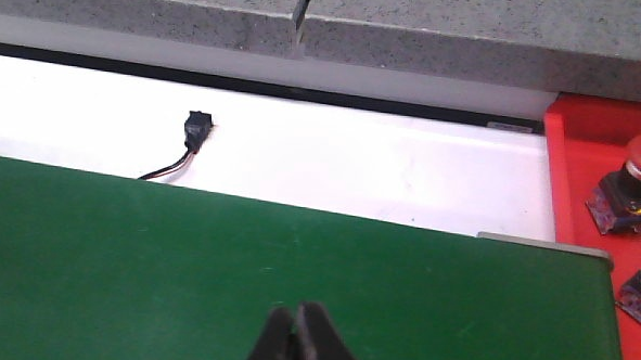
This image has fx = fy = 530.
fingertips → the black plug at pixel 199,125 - 37.7 cm
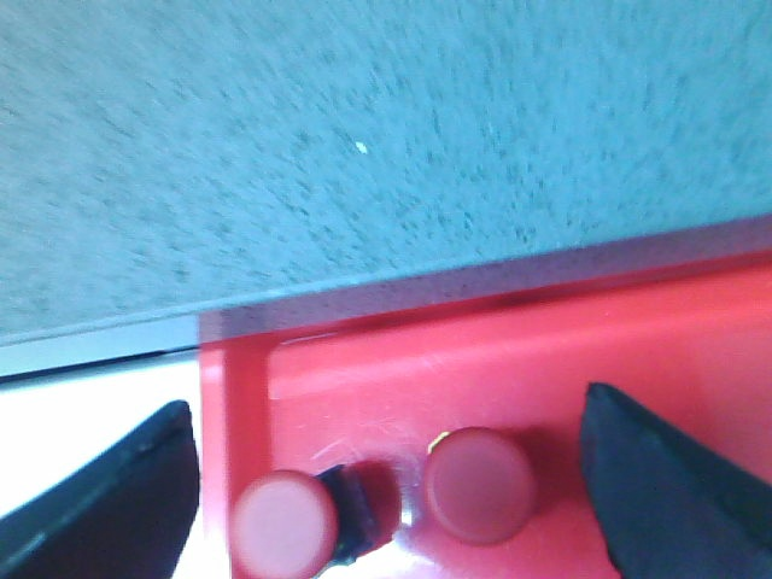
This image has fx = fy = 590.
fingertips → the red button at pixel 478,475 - 8.7 cm
